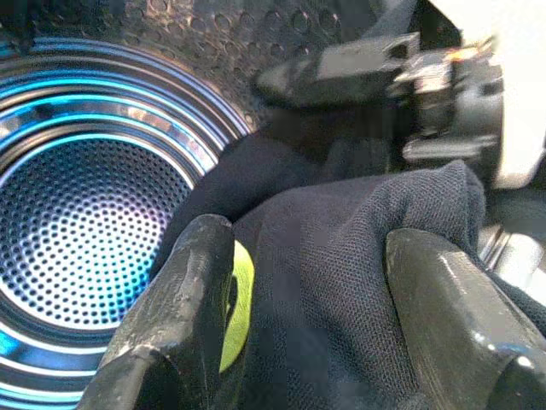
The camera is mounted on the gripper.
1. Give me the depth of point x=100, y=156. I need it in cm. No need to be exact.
Looks like 58 centimeters.
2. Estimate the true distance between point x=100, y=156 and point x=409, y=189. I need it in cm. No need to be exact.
They're about 59 centimeters apart.
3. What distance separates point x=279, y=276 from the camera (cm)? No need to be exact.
Close to 10 centimeters.
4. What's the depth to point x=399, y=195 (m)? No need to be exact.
0.10 meters or so.
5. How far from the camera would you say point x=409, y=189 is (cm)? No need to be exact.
10 centimeters or so.
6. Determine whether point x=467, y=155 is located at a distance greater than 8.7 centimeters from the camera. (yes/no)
yes
